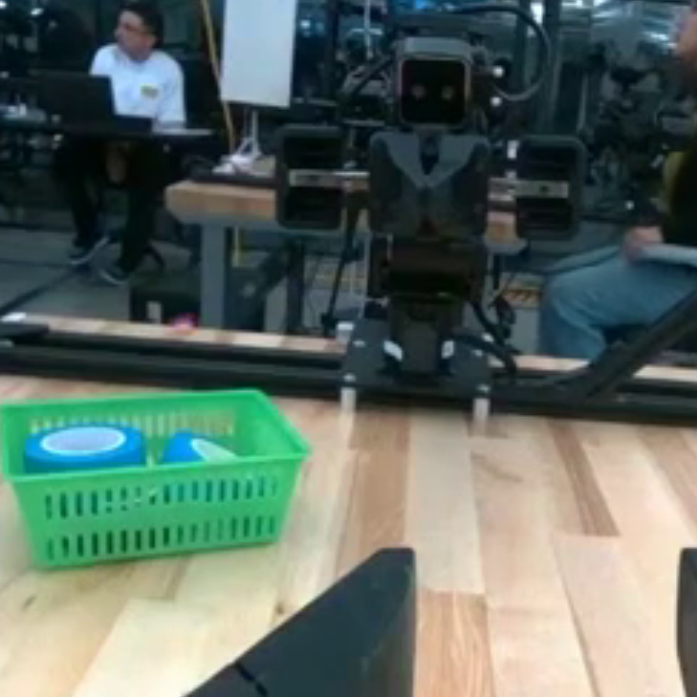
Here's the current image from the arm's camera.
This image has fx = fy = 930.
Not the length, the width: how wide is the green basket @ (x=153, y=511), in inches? 5.5
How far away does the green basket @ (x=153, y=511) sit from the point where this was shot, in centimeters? 47.4
